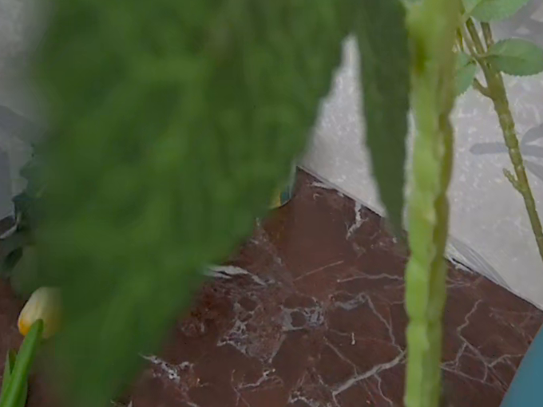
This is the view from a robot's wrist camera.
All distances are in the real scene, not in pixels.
Question: Tell me how far it is between the point at x=382, y=381 and the point at x=512, y=1.
Answer: 15.3 inches

Question: Estimate how far from the lens the point at x=382, y=381 is.
Answer: 20.4 inches

Question: How far off is the point at x=503, y=324 from whoever took this picture?
Answer: 21.7 inches

Question: Which one is closer up, the point at x=512, y=1 or the point at x=359, y=296?
Answer: the point at x=512, y=1

Question: What's the z-distance of the point at x=8, y=232 from the camera?
Answer: 25.2 inches

Question: Depth of the point at x=326, y=297 from the viewer?
Answer: 23.5 inches

Question: Tell me the distance between the camera and the point at x=314, y=272.
Answer: 24.5 inches

